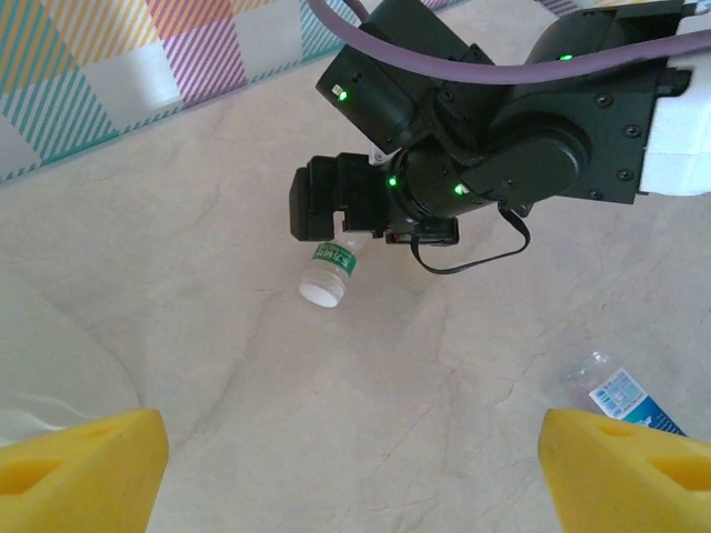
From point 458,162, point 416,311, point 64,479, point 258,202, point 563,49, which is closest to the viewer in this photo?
point 64,479

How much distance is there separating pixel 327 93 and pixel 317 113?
314mm

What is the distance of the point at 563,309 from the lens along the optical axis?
0.437m

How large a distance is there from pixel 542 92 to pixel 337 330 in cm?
28.5

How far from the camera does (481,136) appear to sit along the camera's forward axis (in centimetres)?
21.8

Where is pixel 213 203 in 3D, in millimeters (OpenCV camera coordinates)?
(-147, -70, 474)

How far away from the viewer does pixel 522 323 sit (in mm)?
428

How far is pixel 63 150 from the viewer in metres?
0.506

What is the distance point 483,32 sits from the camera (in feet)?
2.065

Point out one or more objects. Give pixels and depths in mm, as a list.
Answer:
- blue-labelled bottle (618, 391): 347 mm

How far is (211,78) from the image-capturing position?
0.544 m

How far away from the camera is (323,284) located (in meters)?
0.388

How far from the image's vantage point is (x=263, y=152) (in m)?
0.509

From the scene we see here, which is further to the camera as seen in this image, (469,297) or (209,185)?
(209,185)

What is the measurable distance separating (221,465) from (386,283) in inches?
8.70

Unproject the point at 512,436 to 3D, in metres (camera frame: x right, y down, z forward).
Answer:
(0.143, 0.148, 0.379)
